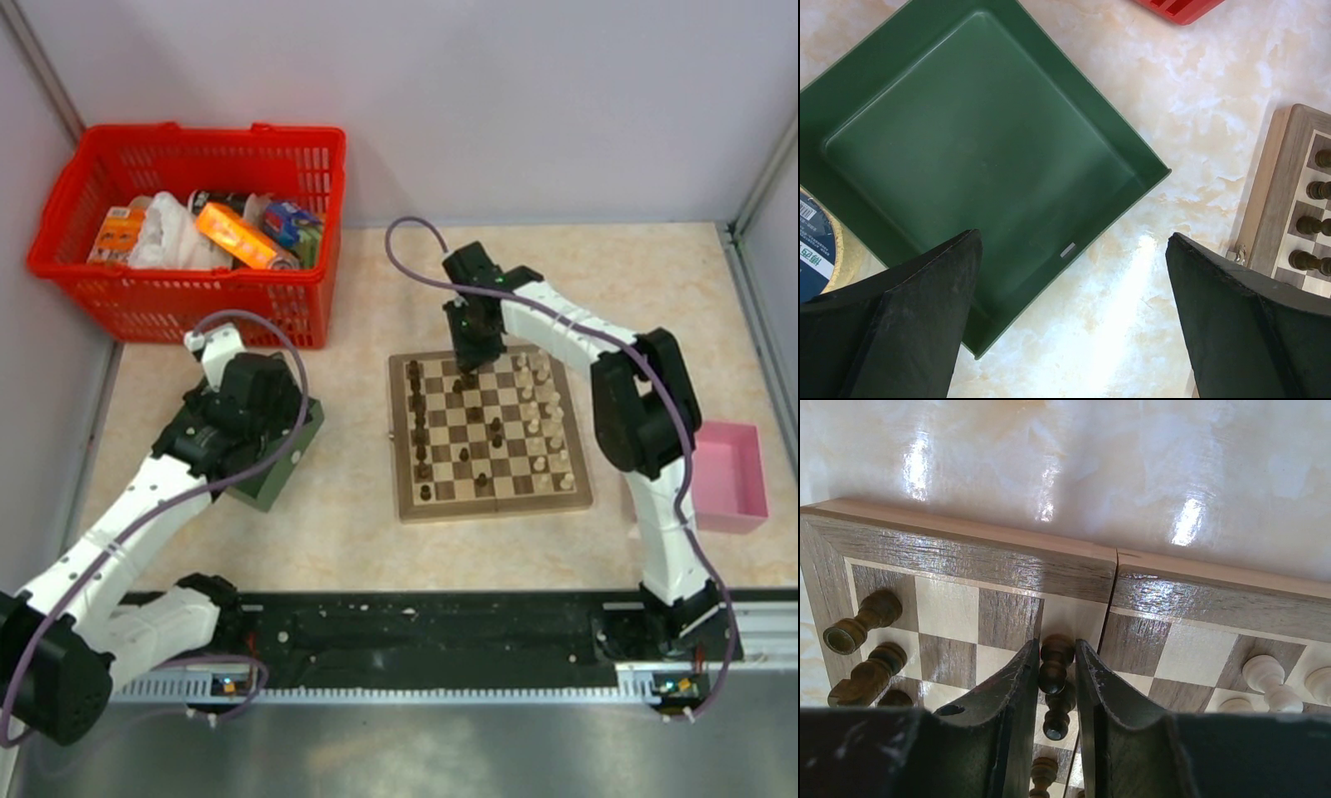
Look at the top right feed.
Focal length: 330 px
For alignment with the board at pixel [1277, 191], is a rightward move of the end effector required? yes
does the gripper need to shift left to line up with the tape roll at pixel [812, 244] yes
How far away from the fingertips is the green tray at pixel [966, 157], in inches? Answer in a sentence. The Euclidean distance from the gripper fingertips to the green tray at pixel [966, 157] is 6.1 inches.
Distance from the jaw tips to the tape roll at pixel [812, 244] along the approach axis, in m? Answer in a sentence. Projected onto the approach axis, the distance from the fingertips to the tape roll at pixel [812, 244] comes to 0.033 meters.
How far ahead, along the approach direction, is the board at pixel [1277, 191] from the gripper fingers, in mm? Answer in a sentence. The fingertips would draw level with the board at pixel [1277, 191] after a forward move of 107 millimeters.
